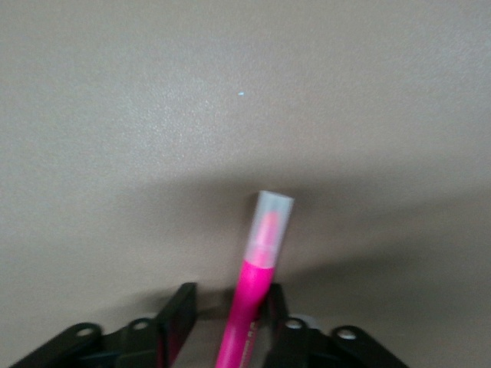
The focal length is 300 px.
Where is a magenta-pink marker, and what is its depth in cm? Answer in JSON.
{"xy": [273, 207], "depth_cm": 13.0}
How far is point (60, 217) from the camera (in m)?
0.146
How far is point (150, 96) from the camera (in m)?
0.141
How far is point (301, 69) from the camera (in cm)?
14.1
